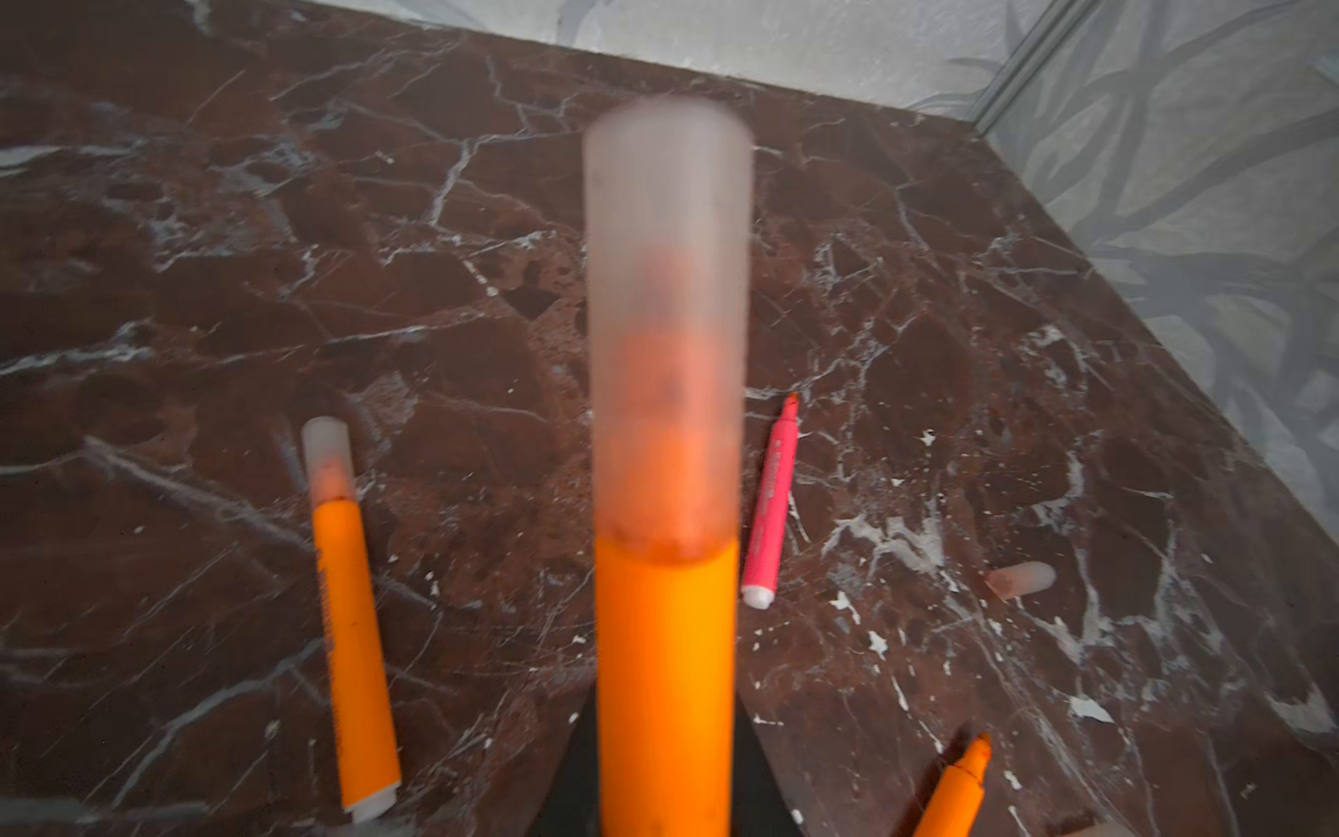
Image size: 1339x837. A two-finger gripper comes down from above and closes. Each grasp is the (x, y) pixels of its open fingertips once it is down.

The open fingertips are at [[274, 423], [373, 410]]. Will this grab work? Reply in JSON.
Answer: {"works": false, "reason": "slips"}

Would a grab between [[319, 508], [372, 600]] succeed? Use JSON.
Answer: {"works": false, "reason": "too_narrow"}

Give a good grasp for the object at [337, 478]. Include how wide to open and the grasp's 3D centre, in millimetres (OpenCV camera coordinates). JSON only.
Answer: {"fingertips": [[285, 567], [398, 533]], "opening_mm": 37, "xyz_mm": [-125, 48, 181]}

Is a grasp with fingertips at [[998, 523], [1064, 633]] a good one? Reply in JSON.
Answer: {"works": true}

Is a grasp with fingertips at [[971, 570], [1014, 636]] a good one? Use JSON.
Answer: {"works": false, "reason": "misses"}

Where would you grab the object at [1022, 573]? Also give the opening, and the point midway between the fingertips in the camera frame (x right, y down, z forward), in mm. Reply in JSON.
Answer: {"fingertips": [[999, 548], [1034, 616]], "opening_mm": 37, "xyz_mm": [205, 91, 277]}

